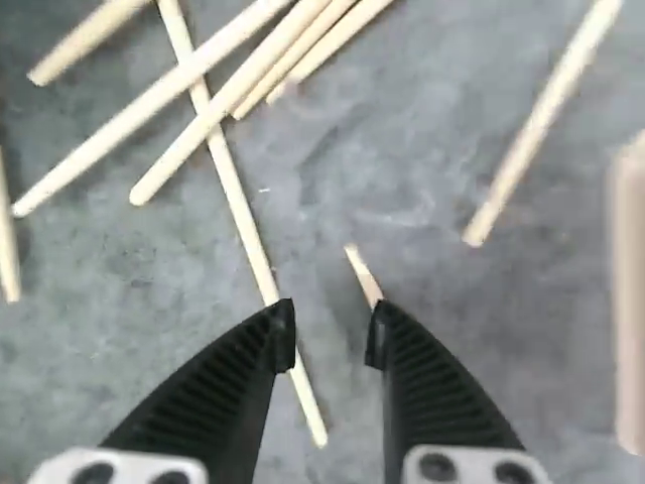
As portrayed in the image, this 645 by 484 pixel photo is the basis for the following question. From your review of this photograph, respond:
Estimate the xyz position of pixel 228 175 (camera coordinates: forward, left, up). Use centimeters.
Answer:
(14.2, 3.3, 2.1)

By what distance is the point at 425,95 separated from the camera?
0.465 ft

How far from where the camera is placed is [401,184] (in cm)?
15.0

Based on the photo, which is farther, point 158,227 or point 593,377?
point 593,377

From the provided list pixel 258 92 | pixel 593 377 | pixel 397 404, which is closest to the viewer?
pixel 397 404

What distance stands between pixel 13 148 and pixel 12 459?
0.123 metres

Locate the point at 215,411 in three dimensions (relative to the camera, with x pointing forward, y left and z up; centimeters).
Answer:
(8.9, 2.3, -3.3)

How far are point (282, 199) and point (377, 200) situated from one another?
3.1cm

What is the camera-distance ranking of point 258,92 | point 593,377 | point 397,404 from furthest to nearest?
point 593,377 → point 258,92 → point 397,404

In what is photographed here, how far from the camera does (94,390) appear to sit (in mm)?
167

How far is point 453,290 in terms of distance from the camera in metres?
0.166

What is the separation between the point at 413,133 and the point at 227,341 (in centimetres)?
8.6

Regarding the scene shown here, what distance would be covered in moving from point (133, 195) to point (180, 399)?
0.076 meters

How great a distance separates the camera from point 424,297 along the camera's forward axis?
0.166 meters

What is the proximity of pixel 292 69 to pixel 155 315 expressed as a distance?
0.095 metres

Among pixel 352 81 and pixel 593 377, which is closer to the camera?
pixel 352 81

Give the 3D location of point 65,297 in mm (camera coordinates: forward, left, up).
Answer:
(153, 90, -19)

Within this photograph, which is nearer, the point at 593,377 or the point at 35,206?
the point at 35,206

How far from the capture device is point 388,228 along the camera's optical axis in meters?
0.156

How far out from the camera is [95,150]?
134mm

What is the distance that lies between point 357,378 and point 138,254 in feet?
0.302

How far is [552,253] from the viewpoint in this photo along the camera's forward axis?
0.541 feet

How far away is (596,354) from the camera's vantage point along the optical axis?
0.182m
